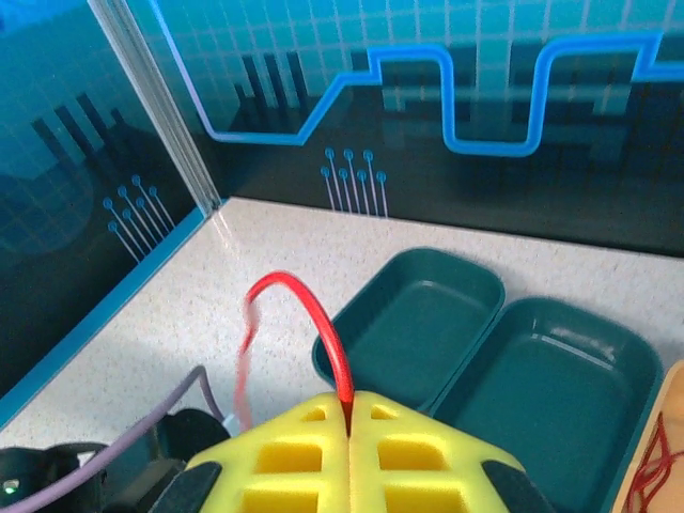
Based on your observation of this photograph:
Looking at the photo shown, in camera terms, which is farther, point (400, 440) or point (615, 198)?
point (615, 198)

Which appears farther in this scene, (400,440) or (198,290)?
(198,290)

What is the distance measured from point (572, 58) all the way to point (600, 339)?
32.7 cm

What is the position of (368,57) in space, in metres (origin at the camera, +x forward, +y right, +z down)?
(0.584, 0.035, -0.286)

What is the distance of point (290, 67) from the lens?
2.129 ft

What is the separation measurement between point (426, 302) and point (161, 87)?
0.630 meters

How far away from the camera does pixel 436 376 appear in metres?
0.518

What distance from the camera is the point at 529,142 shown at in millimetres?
568

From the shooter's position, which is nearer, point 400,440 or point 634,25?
point 400,440

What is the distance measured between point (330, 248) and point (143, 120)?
43.8cm

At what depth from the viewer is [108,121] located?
73.0 cm

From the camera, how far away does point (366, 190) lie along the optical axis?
750mm

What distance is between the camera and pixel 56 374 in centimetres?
65.1

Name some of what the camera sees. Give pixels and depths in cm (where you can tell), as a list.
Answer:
- speckled beige tabletop [257,257]: 76.2 cm
- thin red wire [305,295]

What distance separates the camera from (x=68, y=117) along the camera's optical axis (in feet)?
2.197

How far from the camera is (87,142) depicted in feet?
2.309

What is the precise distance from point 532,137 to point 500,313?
0.248m

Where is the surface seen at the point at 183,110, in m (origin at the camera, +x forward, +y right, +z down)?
(0.815, -0.314, -0.294)
